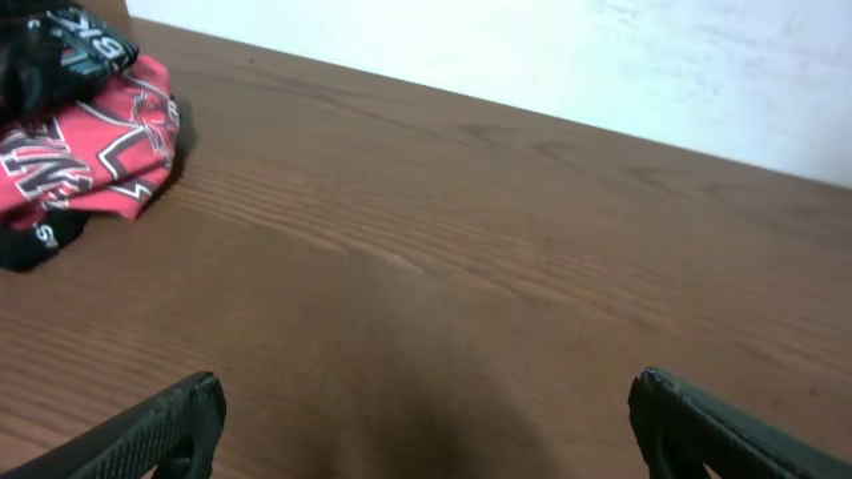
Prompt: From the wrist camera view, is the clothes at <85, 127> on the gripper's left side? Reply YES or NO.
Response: YES.

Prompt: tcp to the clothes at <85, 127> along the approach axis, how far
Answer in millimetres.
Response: 248 millimetres.

